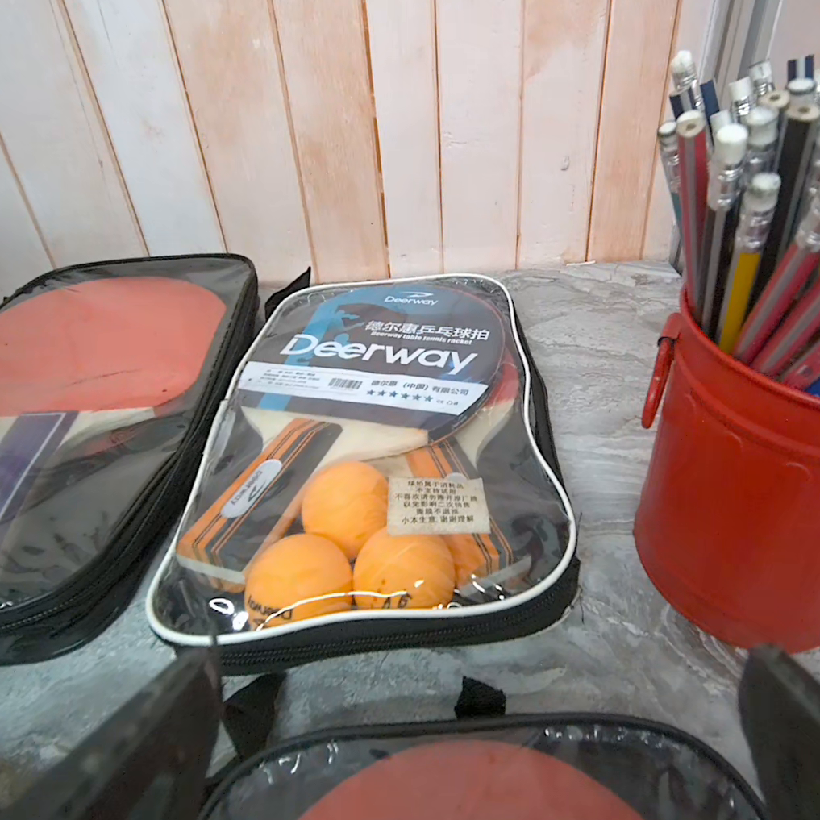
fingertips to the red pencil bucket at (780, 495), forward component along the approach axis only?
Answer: 7.6 centimetres
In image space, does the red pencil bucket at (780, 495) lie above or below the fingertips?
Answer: above
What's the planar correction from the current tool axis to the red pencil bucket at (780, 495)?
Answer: 9.2 centimetres to the right; 2.2 centimetres down
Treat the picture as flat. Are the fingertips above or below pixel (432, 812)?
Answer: above
